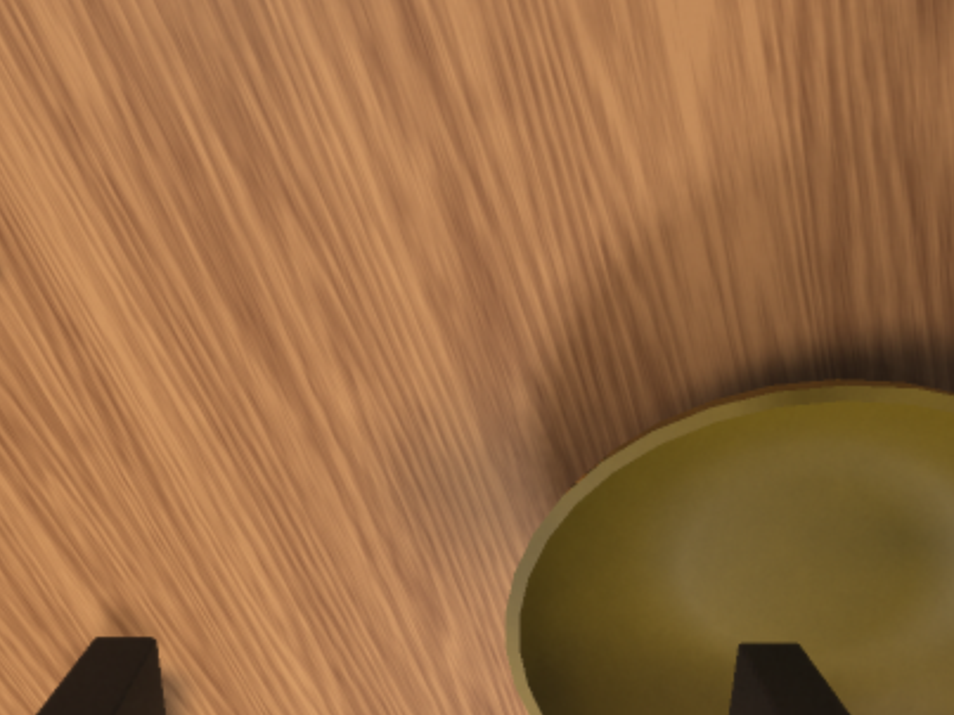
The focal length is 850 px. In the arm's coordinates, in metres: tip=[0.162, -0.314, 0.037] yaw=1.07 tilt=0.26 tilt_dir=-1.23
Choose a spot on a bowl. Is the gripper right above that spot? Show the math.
Bowl: at (888, 581)
Going straight down, the gripper lands at: (506, 450)
Error right in the image ≈ 0.088 m
Error up in the image ≈ -0.021 m
Image right, in the arm's axes = (cos(yaw), sin(yaw)) = (cos(1.07), sin(1.07)) = (0.480, 0.877)
Image up, in the arm's axes = (-sin(yaw), cos(yaw)) = (-0.877, 0.480)
Move = error right × image right + error up × image up = 0.088 × (0.480, 0.877) + (-0.021) × (-0.877, 0.480) = (0.061, 0.067) m
Goal = tip + move = (0.162, -0.314) + (0.061, 0.067) = (0.223, -0.247) m
Length of the move = √(0.061² + 0.067²) = 0.091 m
Lined up (within 0.02 m)? 0.091 ≥ 0.02, so no
